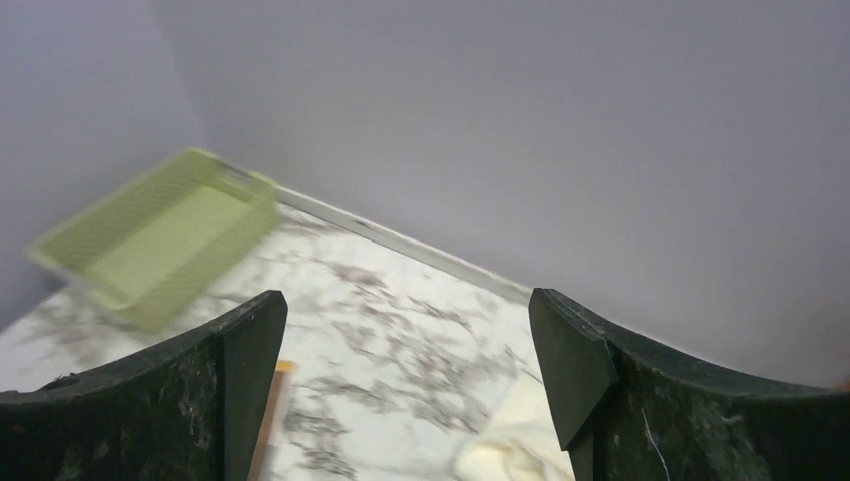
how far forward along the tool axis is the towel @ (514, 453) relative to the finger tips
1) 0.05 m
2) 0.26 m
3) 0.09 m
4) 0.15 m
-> 1
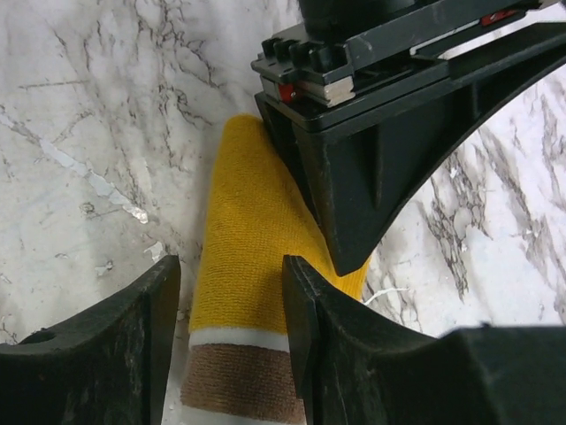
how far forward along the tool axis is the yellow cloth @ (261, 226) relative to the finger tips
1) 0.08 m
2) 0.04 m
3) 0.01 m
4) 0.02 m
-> 4
